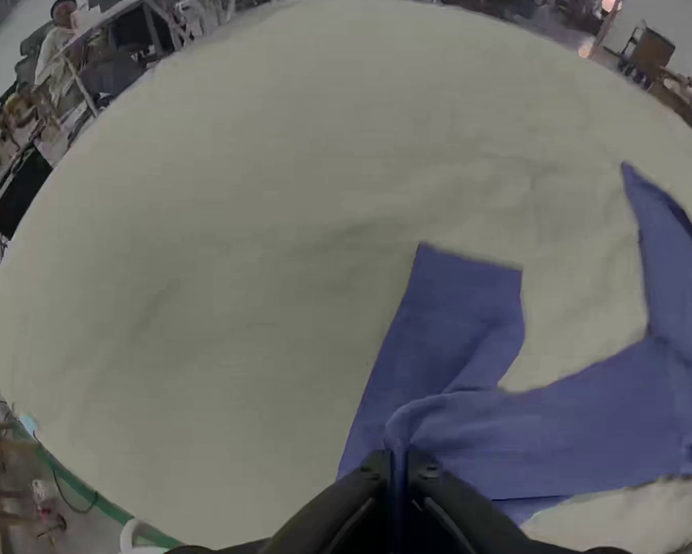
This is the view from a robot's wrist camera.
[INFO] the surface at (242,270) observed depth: 0.249 m.
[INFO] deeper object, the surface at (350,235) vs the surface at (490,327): The surface at (350,235).
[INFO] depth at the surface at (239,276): 0.247 m.
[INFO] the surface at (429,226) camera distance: 0.250 m.
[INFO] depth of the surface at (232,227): 0.268 m.
